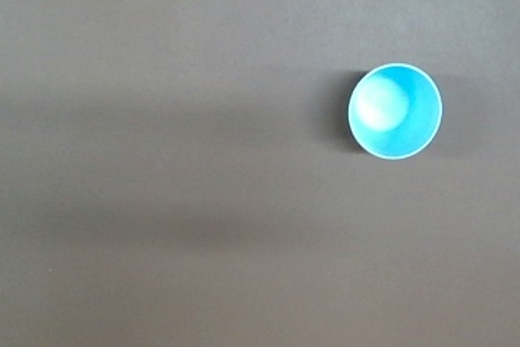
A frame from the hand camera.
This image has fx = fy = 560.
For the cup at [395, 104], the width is 8.4 centimetres.
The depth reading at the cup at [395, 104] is 51.7 centimetres.
